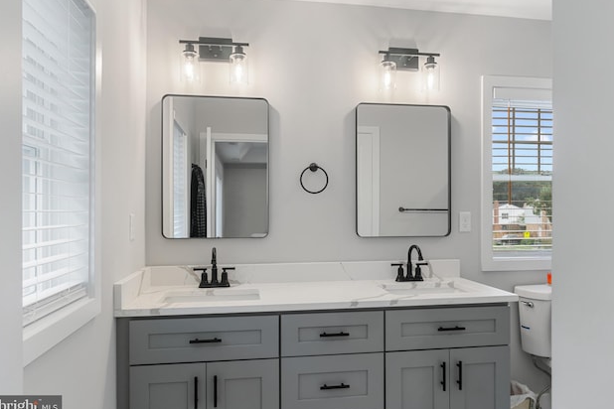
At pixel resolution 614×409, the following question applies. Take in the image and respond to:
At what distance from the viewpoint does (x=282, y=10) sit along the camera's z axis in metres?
2.37

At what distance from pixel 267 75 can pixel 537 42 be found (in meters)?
1.77

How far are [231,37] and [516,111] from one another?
1850mm

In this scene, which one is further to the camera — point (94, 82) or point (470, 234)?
point (470, 234)

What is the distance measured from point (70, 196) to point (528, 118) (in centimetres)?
263

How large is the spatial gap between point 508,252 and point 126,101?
238 centimetres

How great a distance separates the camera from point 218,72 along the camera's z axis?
7.64 ft

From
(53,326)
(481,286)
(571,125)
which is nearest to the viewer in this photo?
(571,125)

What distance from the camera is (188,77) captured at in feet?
7.43

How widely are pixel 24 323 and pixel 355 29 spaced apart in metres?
2.20

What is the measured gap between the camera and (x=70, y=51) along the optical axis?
1.28 m

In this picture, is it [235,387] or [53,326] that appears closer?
[53,326]

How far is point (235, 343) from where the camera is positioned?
1.79 meters

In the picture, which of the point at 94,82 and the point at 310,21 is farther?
the point at 310,21

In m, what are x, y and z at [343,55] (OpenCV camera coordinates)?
(0.22, -0.90, 2.43)

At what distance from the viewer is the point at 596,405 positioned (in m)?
0.58

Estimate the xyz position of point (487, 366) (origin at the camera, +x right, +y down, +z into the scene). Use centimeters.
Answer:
(89, 80, 198)

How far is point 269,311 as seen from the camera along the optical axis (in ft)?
5.95

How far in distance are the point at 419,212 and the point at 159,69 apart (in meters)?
1.72

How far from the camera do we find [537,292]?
2393 mm

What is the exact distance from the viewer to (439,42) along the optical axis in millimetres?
2527

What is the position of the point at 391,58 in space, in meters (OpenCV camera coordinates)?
(0.51, -0.88, 2.43)

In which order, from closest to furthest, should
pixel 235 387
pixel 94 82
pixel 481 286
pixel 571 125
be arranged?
pixel 571 125, pixel 94 82, pixel 235 387, pixel 481 286
